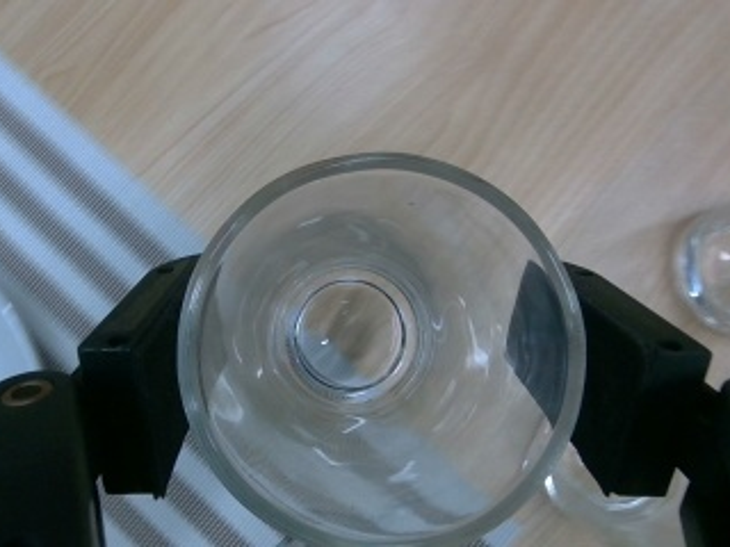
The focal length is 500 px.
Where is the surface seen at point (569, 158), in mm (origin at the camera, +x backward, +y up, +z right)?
(-232, 52, 91)

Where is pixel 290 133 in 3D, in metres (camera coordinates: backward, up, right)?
(-0.227, 0.065, -0.035)

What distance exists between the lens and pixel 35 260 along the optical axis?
21.5 cm

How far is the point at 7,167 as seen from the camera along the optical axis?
0.720 ft

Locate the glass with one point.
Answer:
[384, 343]

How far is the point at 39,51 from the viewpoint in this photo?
226 millimetres

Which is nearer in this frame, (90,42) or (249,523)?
(249,523)

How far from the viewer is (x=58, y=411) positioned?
0.06m

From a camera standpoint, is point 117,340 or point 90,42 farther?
point 90,42

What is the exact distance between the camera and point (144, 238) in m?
0.22

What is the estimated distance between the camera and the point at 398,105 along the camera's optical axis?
0.23 m

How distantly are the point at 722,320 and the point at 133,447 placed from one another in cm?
24.1

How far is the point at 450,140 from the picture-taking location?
0.23 meters

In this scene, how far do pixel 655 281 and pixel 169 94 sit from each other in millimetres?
236

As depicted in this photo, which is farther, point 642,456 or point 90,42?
point 90,42

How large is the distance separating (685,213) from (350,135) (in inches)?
6.02

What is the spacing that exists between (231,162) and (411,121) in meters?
0.09

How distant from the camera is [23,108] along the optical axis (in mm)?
223
